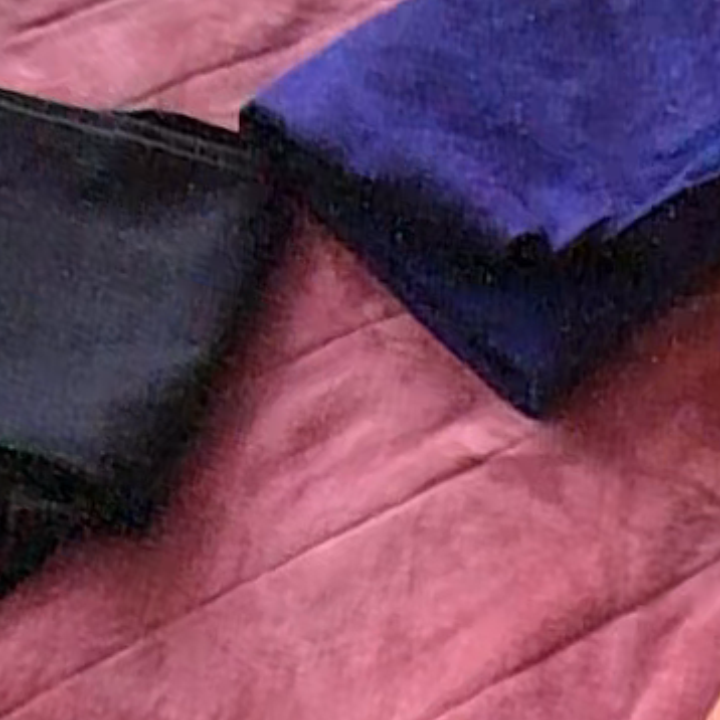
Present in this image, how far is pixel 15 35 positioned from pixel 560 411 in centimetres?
41.3

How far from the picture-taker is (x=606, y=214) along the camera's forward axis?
612 millimetres

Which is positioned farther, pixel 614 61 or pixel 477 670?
pixel 614 61

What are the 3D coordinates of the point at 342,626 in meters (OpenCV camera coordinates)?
(-0.008, 0.121, 0.568)

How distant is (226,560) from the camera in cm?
57.7

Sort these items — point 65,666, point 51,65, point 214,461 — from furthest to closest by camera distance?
point 51,65, point 214,461, point 65,666

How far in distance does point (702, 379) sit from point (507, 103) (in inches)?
6.81

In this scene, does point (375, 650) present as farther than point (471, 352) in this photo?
No

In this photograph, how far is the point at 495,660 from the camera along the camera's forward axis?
56.2 cm

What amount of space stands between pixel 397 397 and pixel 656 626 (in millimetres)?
166

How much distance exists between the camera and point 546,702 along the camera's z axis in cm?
55.0

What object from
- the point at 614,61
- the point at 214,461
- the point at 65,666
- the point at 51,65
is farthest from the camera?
the point at 51,65

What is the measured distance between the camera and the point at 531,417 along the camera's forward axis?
0.636m

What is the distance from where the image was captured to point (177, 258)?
0.653 metres

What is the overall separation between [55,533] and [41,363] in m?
0.088

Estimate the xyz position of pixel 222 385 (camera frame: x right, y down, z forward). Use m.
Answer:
(-0.069, 0.013, 0.627)

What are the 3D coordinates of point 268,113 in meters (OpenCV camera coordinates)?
(-0.049, -0.131, 0.673)

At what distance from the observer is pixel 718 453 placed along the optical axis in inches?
24.40

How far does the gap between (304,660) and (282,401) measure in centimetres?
13.6

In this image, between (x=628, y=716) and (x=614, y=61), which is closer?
(x=628, y=716)

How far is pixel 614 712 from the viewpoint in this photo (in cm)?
54.7

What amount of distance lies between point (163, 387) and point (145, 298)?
2.07 inches

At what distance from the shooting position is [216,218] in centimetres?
66.2
